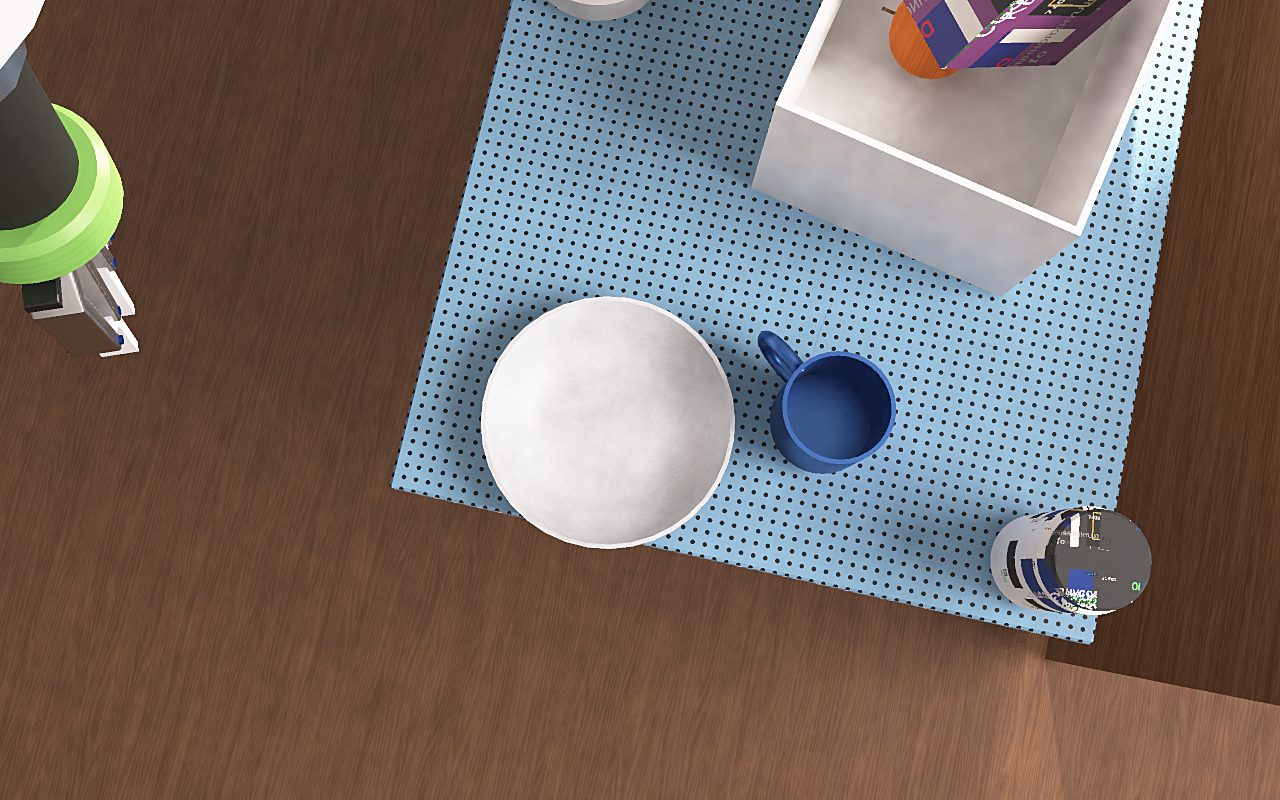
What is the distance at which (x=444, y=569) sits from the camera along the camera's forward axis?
5.659ft

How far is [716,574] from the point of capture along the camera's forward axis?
5.661 ft

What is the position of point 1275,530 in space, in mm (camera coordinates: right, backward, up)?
(572, -1163, -117)

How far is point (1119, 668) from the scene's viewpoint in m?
1.452

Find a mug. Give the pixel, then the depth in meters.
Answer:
[827, 407], 0.931 meters

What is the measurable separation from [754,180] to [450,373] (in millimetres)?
261

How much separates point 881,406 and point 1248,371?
0.599 m

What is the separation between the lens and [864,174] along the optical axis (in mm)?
835

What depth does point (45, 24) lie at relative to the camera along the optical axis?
71.93 inches

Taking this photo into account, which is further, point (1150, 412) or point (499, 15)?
point (499, 15)

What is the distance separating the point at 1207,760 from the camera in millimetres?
1695

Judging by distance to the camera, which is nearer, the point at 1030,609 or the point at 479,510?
the point at 1030,609

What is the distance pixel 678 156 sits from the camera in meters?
0.961

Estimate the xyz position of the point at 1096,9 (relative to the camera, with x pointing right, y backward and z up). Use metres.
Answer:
(0.306, -0.867, 0.262)

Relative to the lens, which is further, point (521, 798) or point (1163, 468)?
point (521, 798)

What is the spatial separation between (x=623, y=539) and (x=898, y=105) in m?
0.383

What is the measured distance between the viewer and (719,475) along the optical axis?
0.893 meters

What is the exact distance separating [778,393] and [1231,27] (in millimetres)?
978
